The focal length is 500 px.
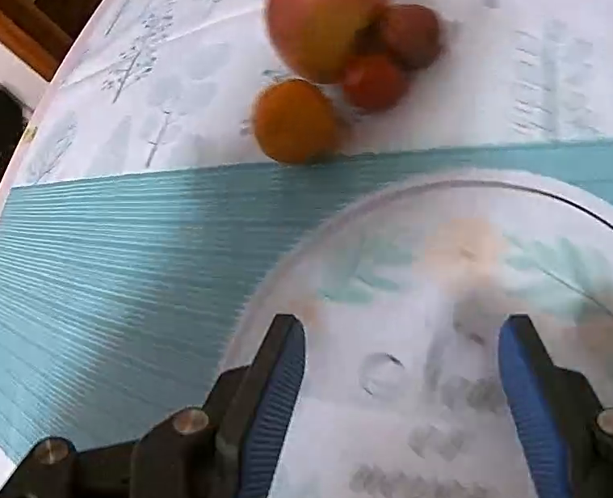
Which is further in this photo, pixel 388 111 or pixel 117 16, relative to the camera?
pixel 117 16

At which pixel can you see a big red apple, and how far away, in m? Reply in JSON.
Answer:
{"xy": [326, 14], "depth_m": 0.206}

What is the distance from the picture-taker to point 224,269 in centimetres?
24.6

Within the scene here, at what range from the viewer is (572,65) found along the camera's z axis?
0.182 m

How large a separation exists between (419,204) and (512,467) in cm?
11.0

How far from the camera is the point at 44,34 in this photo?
111.6 centimetres

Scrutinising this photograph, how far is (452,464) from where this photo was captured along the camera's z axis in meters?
0.153

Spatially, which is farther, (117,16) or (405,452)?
(117,16)

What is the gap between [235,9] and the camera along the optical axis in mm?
357

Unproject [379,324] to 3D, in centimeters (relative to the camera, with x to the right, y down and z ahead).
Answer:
(2.8, 3.0, 18.9)

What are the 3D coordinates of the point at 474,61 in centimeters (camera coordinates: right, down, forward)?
(7.8, -8.9, 21.2)

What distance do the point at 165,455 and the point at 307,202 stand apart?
168 mm

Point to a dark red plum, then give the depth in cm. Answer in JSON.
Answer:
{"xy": [412, 35], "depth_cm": 20.8}

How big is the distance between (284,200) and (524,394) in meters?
0.167

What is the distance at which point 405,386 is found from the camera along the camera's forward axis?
0.174m

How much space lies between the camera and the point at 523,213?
0.172 meters

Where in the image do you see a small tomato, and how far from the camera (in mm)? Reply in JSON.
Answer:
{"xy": [372, 82], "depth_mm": 216}

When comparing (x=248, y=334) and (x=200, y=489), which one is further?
(x=248, y=334)

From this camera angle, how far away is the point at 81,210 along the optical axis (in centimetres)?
35.9

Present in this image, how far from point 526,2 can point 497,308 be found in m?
0.157
